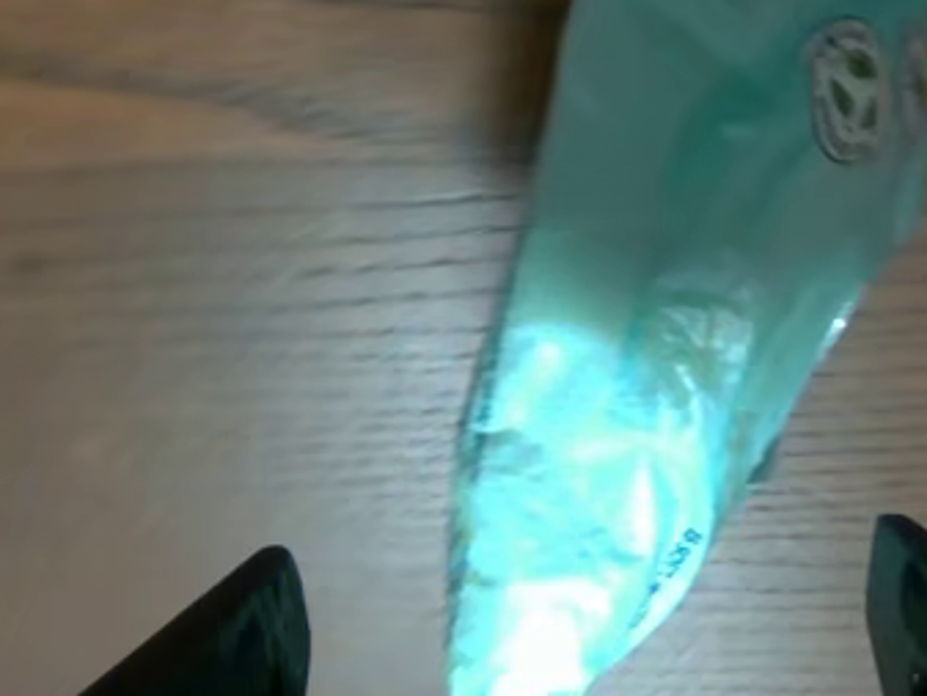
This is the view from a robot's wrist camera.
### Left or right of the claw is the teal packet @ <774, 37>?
right

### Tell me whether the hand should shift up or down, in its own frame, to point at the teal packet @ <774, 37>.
up

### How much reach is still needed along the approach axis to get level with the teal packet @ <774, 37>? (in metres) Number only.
0.022

